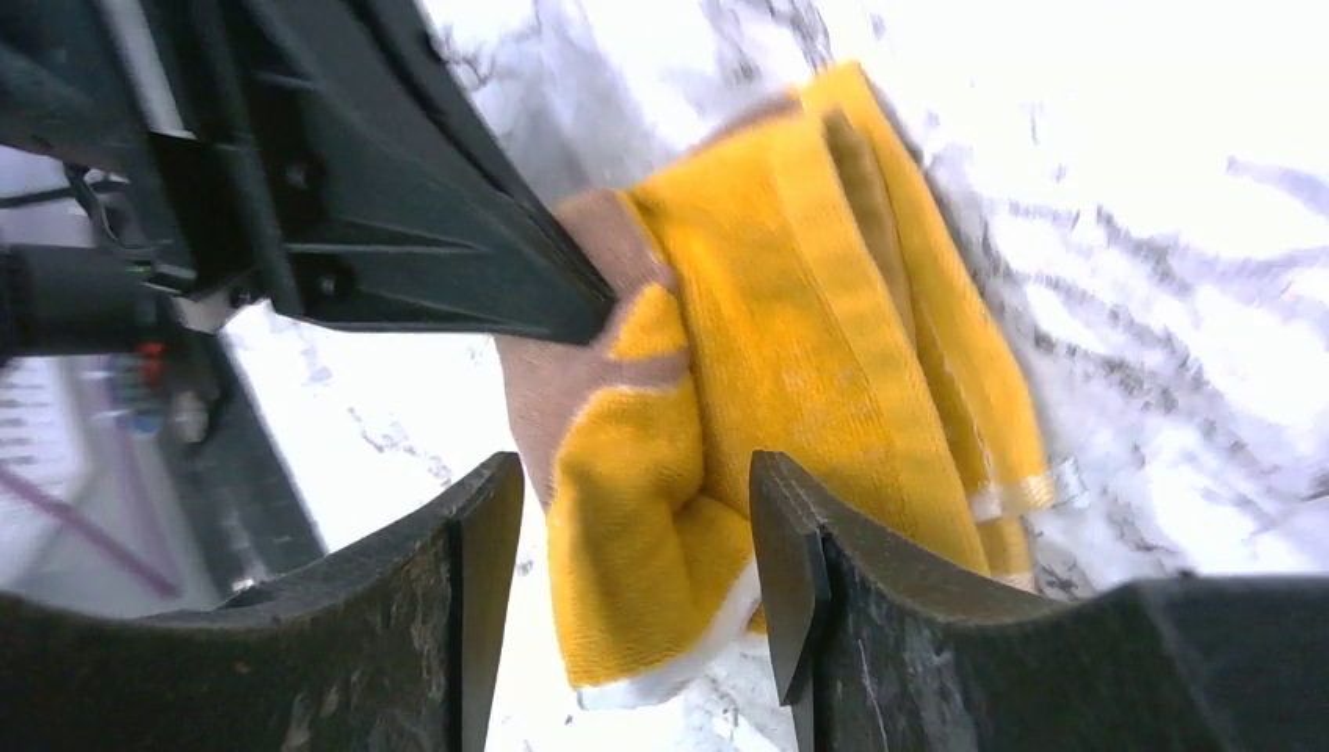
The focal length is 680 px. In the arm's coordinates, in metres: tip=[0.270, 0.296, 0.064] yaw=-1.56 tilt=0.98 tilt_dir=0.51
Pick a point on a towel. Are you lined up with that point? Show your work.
Towel: pixel (800, 340)
Spot straight below the gripper: (724, 443)
Error right in the picture: about 0.021 m
Error up in the picture: about 0.027 m
Picture right, in the arm's axes = (cos(yaw), sin(yaw)) = (cos(-1.56), sin(-1.56)) = (0.011, -1.000)
Picture up, in the arm's axes = (-sin(yaw), cos(yaw)) = (1.000, 0.011)
Move = error right * picture right + error up * picture up = 0.021 * (0.011, -1.000) + 0.027 * (1.000, 0.011) = (0.027, -0.021) m
Target = tip + move = (0.270, 0.296) + (0.027, -0.021) = (0.297, 0.275) m
Distance to move = sqrt(0.027^2 + (-0.021)^2) = 0.034 m
Lined up (within 0.02 m)? 0.034 >= 0.02, so no
